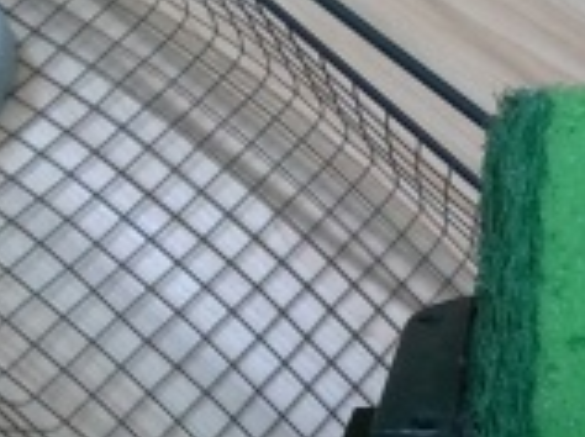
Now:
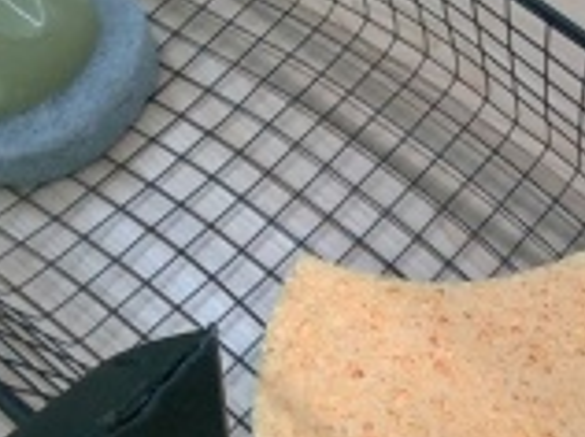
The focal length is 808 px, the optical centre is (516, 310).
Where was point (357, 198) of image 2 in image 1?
[203, 199]
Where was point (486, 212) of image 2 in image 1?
[318, 217]
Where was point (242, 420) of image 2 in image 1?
[94, 394]
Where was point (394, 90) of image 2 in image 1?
[241, 100]
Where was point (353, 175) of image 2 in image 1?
[200, 179]
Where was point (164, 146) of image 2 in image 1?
[24, 142]
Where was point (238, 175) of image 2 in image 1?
[94, 173]
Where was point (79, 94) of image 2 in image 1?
out of view
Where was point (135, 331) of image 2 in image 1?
out of view
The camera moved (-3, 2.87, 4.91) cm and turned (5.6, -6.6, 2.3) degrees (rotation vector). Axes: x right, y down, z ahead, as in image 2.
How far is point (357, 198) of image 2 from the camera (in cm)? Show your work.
Match in image 1: (203, 199)
Lens distortion: small
With the camera's turn undone = (203, 199) rotated by (-5.6, 6.6, -2.3) degrees = (305, 292)
Disparity in y = 292 - 198 = 94 px
Pixels from centre = 292 - 310 = -18 px
Depth = (focal length × move down - pixels from centre × move ahead) / disparity = (808 × 2.87 - (-18) × 4.91) / 94 = (2318.96 - (-88.38)) / 94 = 2407.34 / 94 = 25.6 cm
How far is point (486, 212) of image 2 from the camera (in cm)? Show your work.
Match in image 1: (318, 217)
Lens distortion: small
With the camera's turn undone = (318, 217) rotated by (-5.6, 6.6, -2.3) degrees = (413, 304)
Disparity in y = 304 - 212 = 92 px
Pixels from centre = 304 - 310 = -6 px
Depth = (focal length × move down - pixels from centre × move ahead) / disparity = (808 × 2.87 - (-6) × 4.91) / 92 = (2318.96 - (-29.46)) / 92 = 2348.42 / 92 = 25.5 cm
